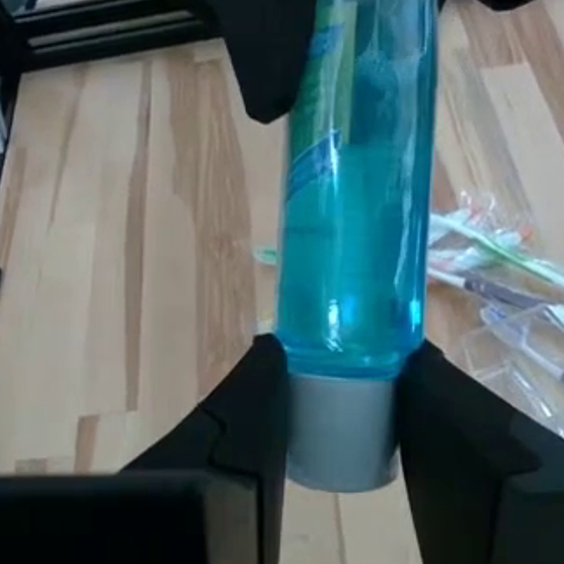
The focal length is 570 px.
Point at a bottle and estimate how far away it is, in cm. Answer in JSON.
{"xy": [354, 220], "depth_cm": 9.4}
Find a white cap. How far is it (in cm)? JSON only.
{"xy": [343, 408], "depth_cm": 9.2}
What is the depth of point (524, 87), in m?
0.496
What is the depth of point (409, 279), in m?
0.094
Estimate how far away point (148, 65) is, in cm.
57.5
